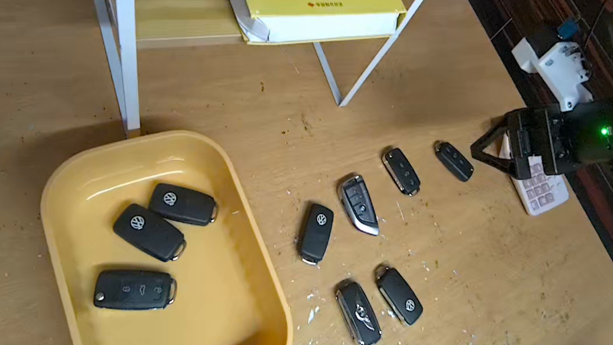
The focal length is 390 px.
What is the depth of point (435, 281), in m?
0.535
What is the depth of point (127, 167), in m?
0.414
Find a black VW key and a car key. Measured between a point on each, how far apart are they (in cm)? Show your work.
Black VW key: at (129, 290), depth ≈ 36.7 cm
Car key: at (141, 227), depth ≈ 39.5 cm
Gap in the image plane ≈ 5.0 cm
Depth gap = 39.5 - 36.7 = 2.8 cm
Straight-line distance = √(gap in the image plane² + depth gap²) = √(5.0² + 2.8²) = 5.7 cm
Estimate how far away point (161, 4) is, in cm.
33.4
